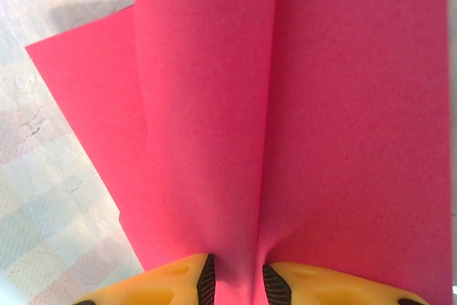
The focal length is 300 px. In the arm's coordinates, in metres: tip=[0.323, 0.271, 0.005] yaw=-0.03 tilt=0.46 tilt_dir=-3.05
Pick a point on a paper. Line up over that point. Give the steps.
Paper: pixel (258, 115)
Where the gripper would land: (245, 268)
Offset right in the image ≈ 0.005 m
Offset up in the image ≈ 0.052 m
Image right, in the arm's axes = (cos(yaw), sin(yaw)) = (cos(-0.03), sin(-0.03)) = (1.000, -0.030)
Image up, in the arm's axes = (-sin(yaw), cos(yaw)) = (0.030, 1.000)
Move = offset right × image right + offset up × image up = 0.005 × (1.000, -0.030) + 0.052 × (0.030, 1.000) = (0.007, 0.052) m
Goal = tip + move = (0.323, 0.271) + (0.007, 0.052) = (0.330, 0.323) m
Distance to move = √(0.007² + 0.052²) = 0.052 m
Lined up to begin with (within 0.02 m)? 0.052 ≥ 0.02, so no
